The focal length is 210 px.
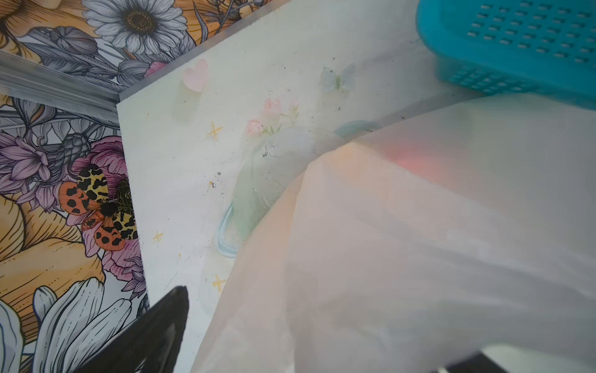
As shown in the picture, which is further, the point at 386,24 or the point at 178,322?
the point at 386,24

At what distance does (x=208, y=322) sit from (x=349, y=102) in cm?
36.3

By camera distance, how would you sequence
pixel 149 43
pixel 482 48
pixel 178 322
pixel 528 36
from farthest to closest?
pixel 149 43 > pixel 528 36 > pixel 482 48 > pixel 178 322

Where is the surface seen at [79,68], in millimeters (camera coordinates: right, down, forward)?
(-352, -173, 349)

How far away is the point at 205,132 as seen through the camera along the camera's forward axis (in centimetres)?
33.3

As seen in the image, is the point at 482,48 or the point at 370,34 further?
the point at 370,34

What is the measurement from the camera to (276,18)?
29.9 cm

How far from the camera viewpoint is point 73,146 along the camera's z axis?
1.197 feet

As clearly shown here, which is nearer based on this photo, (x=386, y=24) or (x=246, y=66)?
(x=386, y=24)

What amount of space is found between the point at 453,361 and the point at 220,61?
38.0 cm

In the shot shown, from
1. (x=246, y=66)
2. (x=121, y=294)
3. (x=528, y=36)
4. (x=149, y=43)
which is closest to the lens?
(x=528, y=36)

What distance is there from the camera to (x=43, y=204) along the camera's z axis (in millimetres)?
313

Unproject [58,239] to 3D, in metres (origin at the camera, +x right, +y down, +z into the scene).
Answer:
(-0.353, 0.086, 0.319)

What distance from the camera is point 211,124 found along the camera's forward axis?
33.0 cm

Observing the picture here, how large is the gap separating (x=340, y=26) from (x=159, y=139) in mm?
329

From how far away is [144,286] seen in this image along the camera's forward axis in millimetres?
417

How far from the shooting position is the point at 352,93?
0.262m

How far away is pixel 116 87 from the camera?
0.412 metres

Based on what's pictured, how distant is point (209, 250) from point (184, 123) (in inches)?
7.73

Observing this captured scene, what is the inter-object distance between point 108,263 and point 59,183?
146mm

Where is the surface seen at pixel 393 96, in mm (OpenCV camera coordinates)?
(121, -91, 247)

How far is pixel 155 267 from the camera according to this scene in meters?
0.360

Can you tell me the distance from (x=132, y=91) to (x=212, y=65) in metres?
0.199
